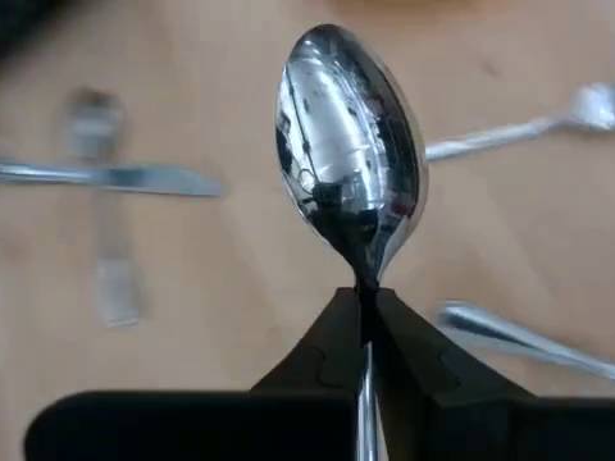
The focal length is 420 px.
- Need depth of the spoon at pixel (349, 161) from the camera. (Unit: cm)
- 9.9 cm, roughly.
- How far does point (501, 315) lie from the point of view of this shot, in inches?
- Its depth is about 8.0 in.
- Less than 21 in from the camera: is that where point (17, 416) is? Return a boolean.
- true
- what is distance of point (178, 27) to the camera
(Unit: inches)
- Close to 11.8 in.
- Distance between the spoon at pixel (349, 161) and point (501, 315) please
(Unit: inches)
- Close to 5.9 in.
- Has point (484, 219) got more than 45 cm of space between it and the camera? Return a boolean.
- false
